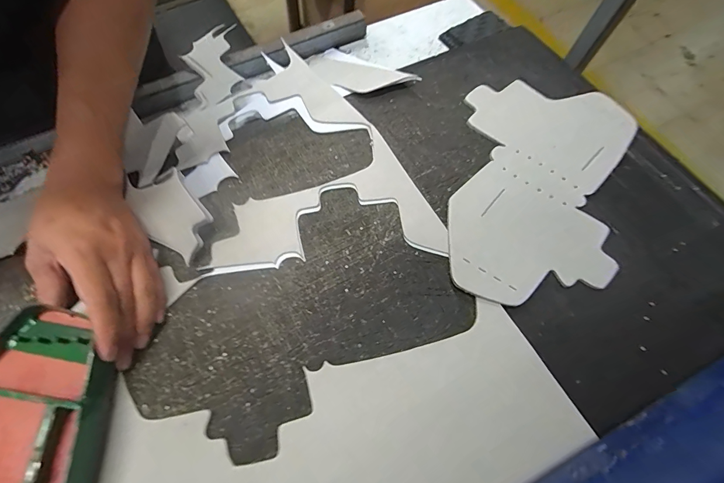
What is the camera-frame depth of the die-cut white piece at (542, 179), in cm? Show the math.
Opposite edges: (517, 80), (517, 306)
Physical span across the line of sight ≈ 22.0 cm
Span in the image = 306 - 80 = 226 px
Focal length ≈ 370 px
Depth = focal length * physical span / span in the image = 370 * 22.0 / 226 = 36.0 cm
